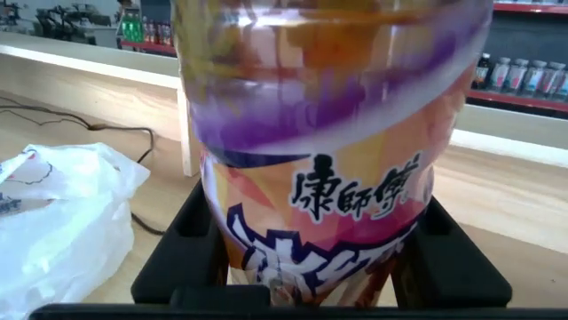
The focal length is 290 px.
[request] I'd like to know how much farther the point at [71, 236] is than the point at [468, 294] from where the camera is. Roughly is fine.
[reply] 16 cm
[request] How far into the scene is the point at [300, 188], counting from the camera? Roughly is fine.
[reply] 6 cm
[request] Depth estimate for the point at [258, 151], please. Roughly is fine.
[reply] 6 cm
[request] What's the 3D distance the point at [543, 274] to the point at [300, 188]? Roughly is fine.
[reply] 42 cm
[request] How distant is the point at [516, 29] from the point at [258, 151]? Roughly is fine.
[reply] 199 cm
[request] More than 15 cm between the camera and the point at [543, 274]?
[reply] yep
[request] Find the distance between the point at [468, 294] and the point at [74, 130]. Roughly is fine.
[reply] 73 cm
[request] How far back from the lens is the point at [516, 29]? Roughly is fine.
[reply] 149 cm
